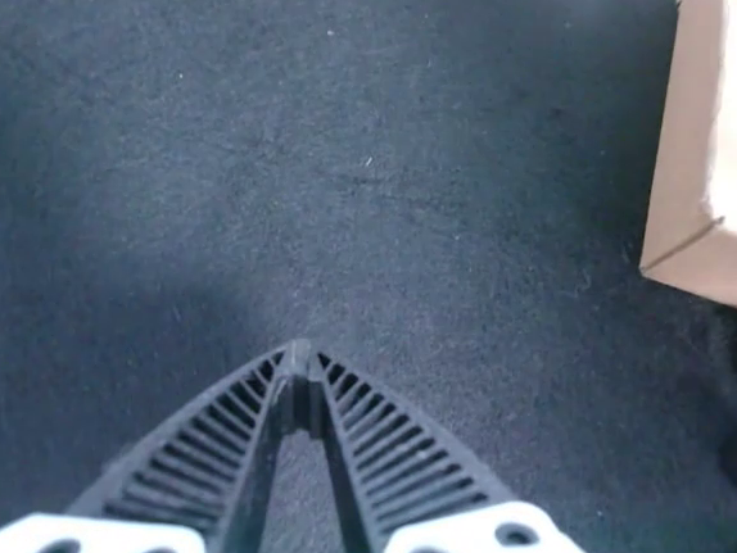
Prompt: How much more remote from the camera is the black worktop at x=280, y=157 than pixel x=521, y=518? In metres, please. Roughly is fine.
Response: Roughly 0.11 meters

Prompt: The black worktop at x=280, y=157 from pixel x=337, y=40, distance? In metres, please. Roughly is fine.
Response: Roughly 0.05 meters

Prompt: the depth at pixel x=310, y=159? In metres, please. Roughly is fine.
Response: Roughly 0.19 meters

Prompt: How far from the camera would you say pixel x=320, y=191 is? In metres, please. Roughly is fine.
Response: Roughly 0.19 meters

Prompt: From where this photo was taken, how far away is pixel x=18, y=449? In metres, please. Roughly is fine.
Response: Roughly 0.15 meters

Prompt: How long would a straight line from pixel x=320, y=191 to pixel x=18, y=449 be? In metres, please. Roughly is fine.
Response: Roughly 0.11 meters

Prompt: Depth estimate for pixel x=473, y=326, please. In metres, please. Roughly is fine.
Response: Roughly 0.18 meters

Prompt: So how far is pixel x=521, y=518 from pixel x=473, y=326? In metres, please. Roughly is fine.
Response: Roughly 0.10 meters

